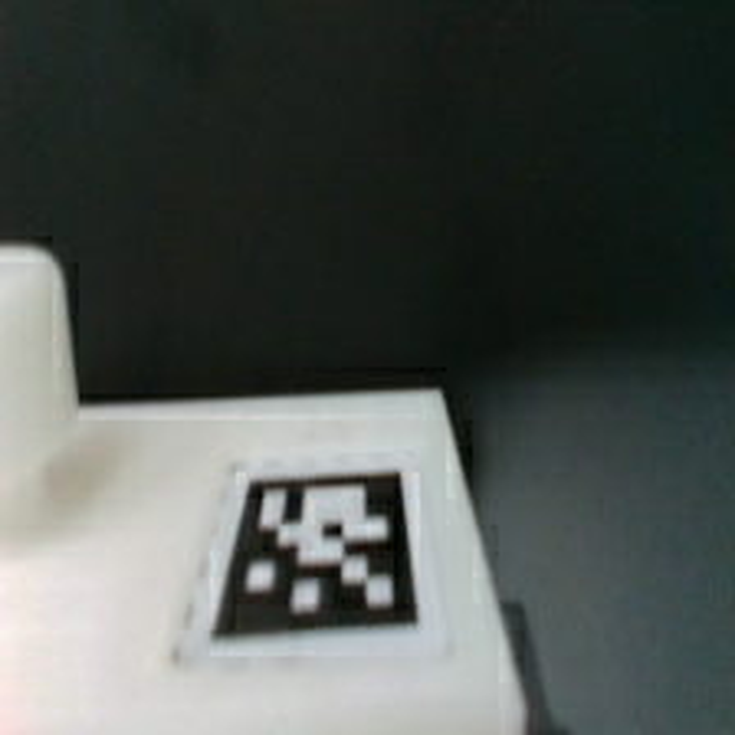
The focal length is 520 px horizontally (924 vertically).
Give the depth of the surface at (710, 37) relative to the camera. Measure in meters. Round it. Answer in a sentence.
In camera coordinates, the surface at (710, 37) has a depth of 0.08 meters.
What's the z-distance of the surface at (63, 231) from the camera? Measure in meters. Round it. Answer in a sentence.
From the viewpoint of this photo, the surface at (63, 231) is 0.08 meters away.
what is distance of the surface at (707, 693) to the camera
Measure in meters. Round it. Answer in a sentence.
From where the picture was taken, the surface at (707, 693) is about 0.10 meters away.
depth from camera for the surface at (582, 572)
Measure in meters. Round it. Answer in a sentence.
From the viewpoint of this photo, the surface at (582, 572) is 0.10 meters away.
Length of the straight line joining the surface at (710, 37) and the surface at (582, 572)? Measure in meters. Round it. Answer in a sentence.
The surface at (710, 37) and the surface at (582, 572) sit about 0.05 meters from each other.
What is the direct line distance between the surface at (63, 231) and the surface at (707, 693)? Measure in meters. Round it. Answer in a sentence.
Going straight from the surface at (63, 231) to the surface at (707, 693) covers 0.13 meters.
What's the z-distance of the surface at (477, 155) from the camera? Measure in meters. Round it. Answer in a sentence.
The surface at (477, 155) appears at a camera distance of 0.08 meters.
